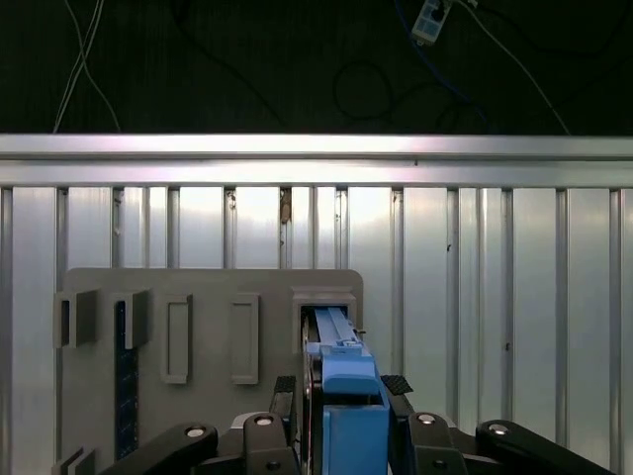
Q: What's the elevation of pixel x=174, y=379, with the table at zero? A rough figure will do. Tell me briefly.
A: Its height is 2 centimetres.
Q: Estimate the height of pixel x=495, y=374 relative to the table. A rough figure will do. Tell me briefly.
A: Its height is 0 centimetres.
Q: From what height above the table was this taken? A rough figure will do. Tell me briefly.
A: The camera is at 28 centimetres.
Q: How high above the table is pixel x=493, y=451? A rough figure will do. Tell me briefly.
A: It's 18 centimetres up.
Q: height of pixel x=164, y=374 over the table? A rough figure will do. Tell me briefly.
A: It's 2 centimetres up.
